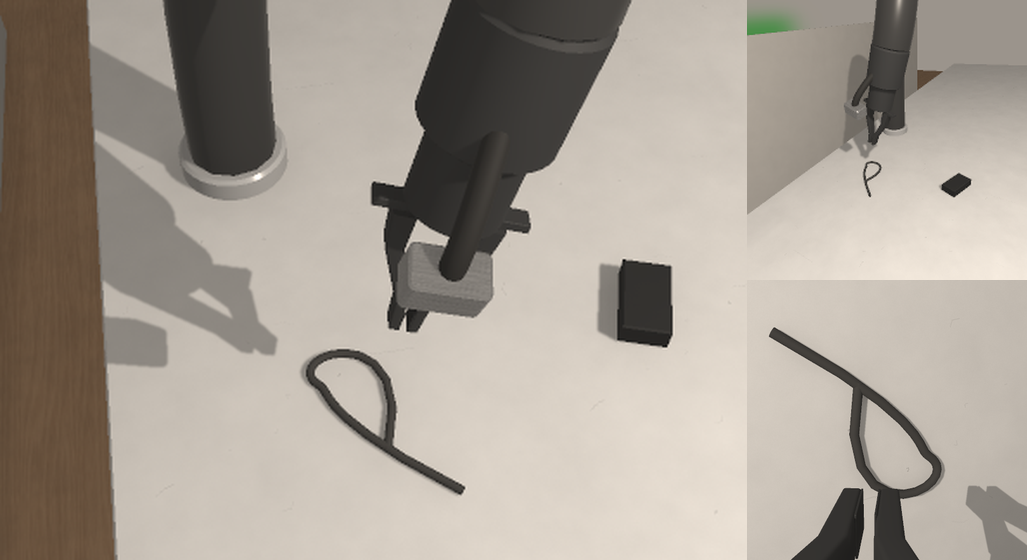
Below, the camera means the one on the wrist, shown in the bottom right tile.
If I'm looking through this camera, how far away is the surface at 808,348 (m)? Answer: The depth is 0.183 m.
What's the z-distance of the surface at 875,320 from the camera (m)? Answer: The depth is 0.191 m.
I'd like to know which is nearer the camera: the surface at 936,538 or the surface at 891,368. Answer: Closer: the surface at 891,368
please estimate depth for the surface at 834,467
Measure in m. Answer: Looks like 0.204 m.
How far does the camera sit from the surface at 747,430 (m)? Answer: Close to 0.189 m.
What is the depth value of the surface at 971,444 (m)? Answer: Estimated at 0.221 m.
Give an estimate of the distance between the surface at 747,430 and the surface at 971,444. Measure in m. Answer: It's about 0.150 m.
